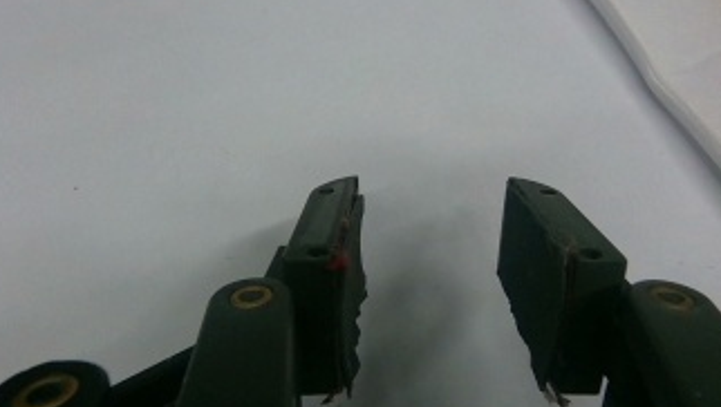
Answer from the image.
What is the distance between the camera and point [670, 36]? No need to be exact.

Roughly 16 cm.

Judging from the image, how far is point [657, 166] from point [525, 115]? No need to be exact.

Roughly 4 cm.

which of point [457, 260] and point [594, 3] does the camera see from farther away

Point [594, 3].

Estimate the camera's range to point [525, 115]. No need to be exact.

Roughly 15 cm.

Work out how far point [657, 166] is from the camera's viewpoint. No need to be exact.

Roughly 14 cm.

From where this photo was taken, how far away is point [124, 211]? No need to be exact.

Roughly 14 cm.

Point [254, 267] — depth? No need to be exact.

Roughly 13 cm.

